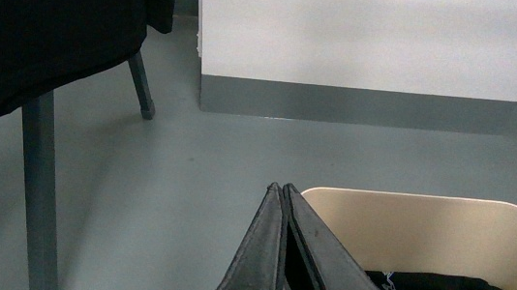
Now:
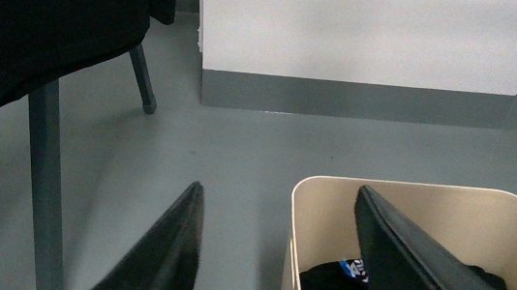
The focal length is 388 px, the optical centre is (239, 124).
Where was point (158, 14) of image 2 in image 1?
[155, 24]
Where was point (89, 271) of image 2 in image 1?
[85, 282]
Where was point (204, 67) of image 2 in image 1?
[203, 72]
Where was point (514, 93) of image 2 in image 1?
[516, 99]
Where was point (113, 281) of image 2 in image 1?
on the gripper
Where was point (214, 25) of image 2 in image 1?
[213, 31]
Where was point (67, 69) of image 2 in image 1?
[61, 80]
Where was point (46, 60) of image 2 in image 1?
[39, 72]
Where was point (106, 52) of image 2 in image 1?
[102, 63]
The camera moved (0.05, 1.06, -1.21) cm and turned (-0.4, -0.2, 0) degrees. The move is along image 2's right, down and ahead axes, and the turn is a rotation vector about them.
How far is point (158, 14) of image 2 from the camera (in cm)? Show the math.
Same point in image 1: (155, 24)
Lens distortion: small
Corrected for the turn = (155, 24) rotated by (0.4, 0.2, 0) degrees = (156, 21)
Shift in y = 21 − 14 = 7 px, too small to triangulate
Depth by eye ≈ 49.5 cm
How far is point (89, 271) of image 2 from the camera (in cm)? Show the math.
Same point in image 1: (85, 282)
Lens distortion: small
Corrected for the turn = (85, 282) rotated by (0.4, 0.2, 0) degrees = (87, 279)
Shift in y = 279 − 271 = 8 px, too small to triangulate
Depth by eye ≈ 68.1 cm
